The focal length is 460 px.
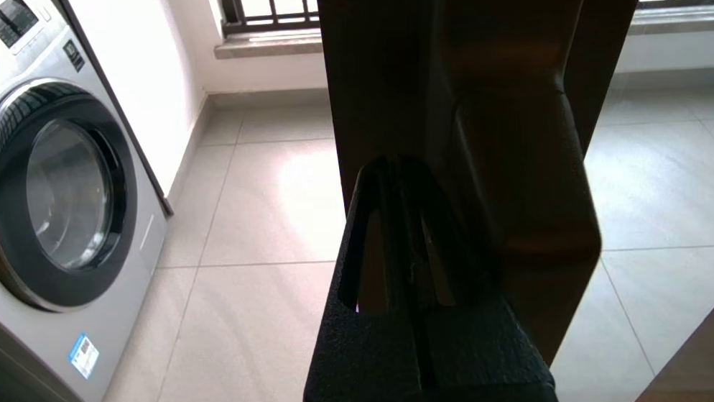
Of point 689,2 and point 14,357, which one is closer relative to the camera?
point 14,357

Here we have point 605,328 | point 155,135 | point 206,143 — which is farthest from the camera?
point 206,143

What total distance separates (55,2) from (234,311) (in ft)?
2.904

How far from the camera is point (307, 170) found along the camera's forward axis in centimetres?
165.7

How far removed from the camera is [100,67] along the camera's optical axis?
1176mm

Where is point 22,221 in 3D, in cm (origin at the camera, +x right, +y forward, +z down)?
(-62.4, 84.9, 3.8)

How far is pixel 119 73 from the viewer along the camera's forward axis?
1271 mm

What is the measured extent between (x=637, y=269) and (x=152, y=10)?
1.674 metres

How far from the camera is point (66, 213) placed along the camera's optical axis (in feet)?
3.342

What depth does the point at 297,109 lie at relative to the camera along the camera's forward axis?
6.284ft

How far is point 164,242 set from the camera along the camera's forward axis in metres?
1.485

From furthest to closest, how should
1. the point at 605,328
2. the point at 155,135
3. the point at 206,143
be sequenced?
the point at 206,143 > the point at 155,135 > the point at 605,328

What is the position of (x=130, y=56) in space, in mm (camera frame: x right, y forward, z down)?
(-670, 1332, -428)

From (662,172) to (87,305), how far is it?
1.713 meters

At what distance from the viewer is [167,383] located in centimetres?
116.2

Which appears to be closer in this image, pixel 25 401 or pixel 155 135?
pixel 25 401

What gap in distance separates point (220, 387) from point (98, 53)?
0.914 metres

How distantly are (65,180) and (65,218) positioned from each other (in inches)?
3.40

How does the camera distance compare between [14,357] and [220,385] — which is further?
[220,385]

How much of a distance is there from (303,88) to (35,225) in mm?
1181

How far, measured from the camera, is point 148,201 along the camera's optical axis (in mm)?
1332

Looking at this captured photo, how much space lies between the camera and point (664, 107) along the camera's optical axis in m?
1.701

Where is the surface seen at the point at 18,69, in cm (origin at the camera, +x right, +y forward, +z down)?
(-66.6, 88.3, -25.9)
